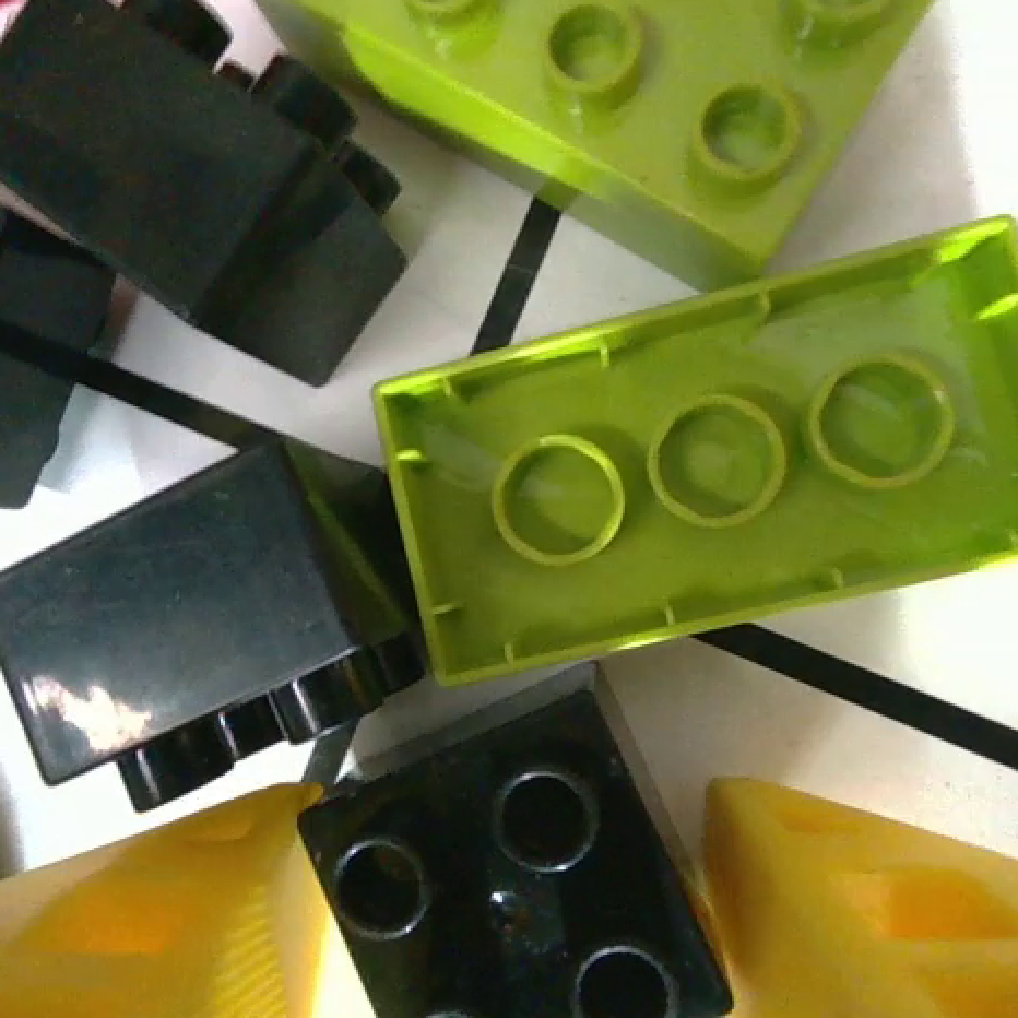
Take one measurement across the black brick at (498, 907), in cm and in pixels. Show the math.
Physical size ≈ 3.0 cm
Edges: (356, 967), (666, 837)
Size in pixels = sqrt((666 - 356)^2 + (967 - 837)^2) = 336 px
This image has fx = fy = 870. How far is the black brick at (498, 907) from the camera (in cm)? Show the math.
Depth = focal length * physical size / size in pixels = 870 * 3.0 / 336 = 7.8 cm
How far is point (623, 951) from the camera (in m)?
0.07
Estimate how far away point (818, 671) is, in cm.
9.4
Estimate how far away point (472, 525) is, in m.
0.09
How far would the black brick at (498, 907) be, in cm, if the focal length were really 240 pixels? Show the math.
Depth = focal length * physical size / size in pixels = 240 * 3.0 / 336 = 2.1 cm
